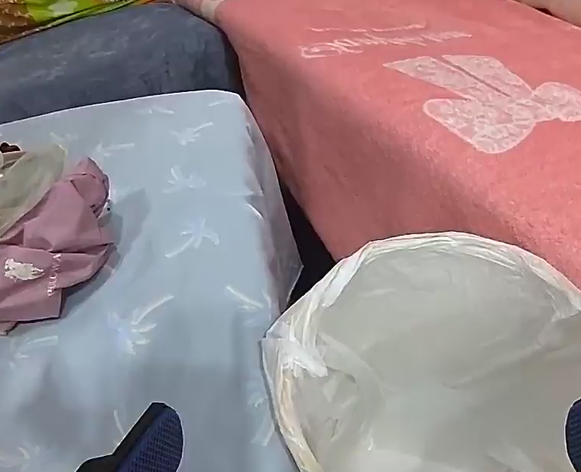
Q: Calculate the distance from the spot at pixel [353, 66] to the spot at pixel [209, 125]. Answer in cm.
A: 18.4
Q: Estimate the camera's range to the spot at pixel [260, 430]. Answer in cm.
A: 26.2
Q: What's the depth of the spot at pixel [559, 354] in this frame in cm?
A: 32.7
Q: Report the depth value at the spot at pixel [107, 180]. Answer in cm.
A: 37.2
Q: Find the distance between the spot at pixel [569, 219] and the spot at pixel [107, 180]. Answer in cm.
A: 38.2
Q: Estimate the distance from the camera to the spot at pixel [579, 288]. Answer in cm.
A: 30.8
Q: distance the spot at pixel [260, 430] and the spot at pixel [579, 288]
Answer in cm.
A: 25.2
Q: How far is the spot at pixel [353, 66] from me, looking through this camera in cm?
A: 54.9
